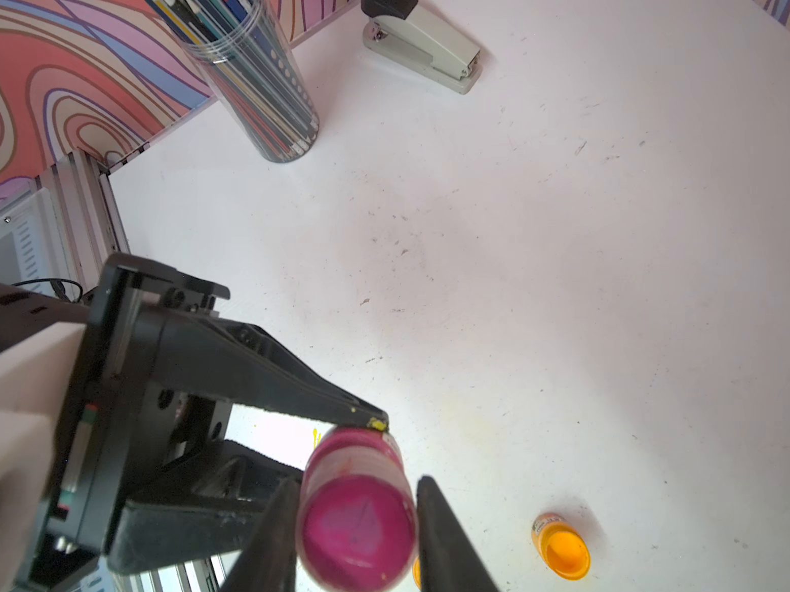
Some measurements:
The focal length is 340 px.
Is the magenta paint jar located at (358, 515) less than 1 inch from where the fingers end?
yes
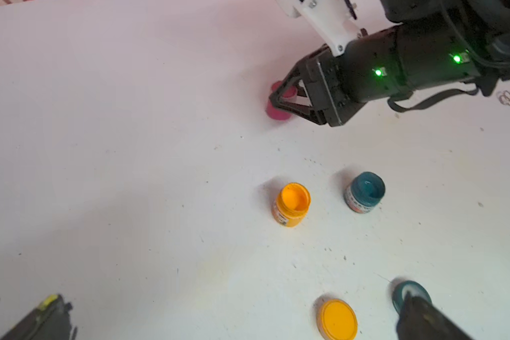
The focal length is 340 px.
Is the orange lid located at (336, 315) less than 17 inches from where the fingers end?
yes
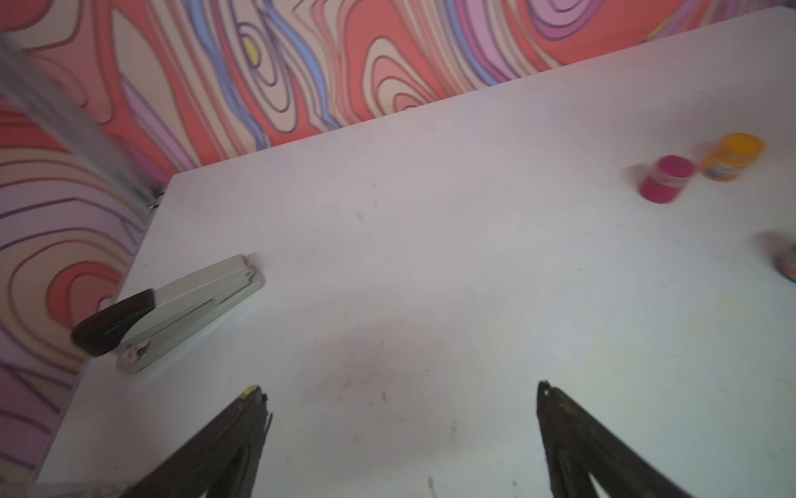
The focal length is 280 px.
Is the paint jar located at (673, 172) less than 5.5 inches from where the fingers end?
no
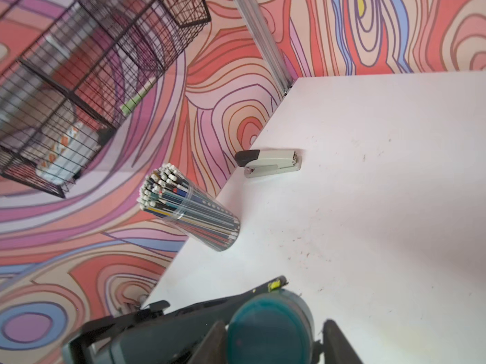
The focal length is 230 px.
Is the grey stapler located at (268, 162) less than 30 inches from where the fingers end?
yes
